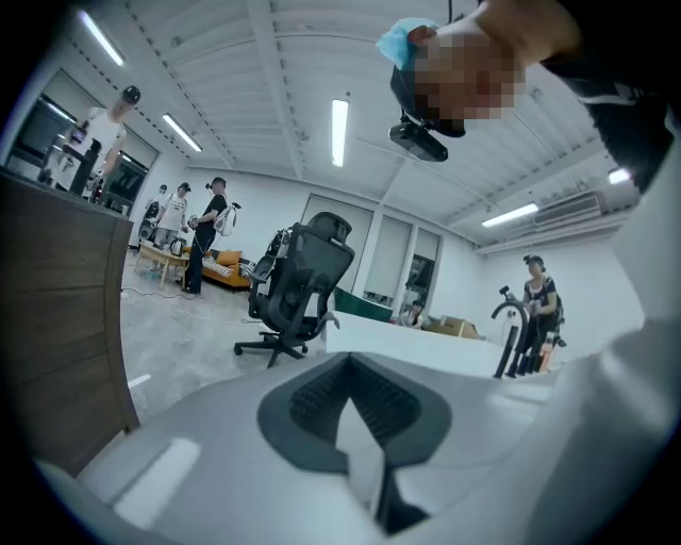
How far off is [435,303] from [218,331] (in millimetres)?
3978

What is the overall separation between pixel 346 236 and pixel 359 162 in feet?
7.470

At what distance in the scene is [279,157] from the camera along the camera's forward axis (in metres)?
2.755

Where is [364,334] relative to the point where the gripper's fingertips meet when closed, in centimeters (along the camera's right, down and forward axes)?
(9.9, 27.0, 68.4)

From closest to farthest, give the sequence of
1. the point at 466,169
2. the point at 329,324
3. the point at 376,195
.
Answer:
the point at 329,324 → the point at 466,169 → the point at 376,195

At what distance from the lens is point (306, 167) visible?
117.37 inches

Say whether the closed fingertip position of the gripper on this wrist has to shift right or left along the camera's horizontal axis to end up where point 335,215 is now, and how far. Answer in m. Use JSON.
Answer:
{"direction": "left", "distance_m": 0.059}

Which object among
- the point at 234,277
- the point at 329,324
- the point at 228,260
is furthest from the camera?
the point at 228,260

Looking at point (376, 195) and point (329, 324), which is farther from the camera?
point (376, 195)

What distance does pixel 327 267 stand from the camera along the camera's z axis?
3.425ft

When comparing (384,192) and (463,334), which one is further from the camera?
(384,192)

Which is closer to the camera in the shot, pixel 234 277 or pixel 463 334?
pixel 463 334

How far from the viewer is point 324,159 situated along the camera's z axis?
2.625 meters

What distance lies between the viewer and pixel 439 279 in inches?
136.66

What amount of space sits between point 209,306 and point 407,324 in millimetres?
3034

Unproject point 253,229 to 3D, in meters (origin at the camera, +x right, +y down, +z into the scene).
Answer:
(-2.014, -0.964, 3.252)

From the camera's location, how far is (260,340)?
1355 mm

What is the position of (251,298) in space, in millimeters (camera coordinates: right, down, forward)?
(-638, 182, 1014)

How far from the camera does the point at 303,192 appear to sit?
3.399 m

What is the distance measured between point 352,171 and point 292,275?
278.5cm

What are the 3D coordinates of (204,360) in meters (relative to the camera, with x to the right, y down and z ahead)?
(-0.903, 0.573, 0.769)

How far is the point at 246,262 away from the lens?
3125mm

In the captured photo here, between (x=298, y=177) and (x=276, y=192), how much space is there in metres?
0.682

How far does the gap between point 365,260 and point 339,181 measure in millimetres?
1823

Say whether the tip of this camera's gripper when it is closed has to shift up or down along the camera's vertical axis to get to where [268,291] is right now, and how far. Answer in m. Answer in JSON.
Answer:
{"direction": "down", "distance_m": 0.079}

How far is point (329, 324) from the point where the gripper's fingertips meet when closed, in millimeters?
601

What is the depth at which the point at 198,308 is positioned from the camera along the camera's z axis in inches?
56.43
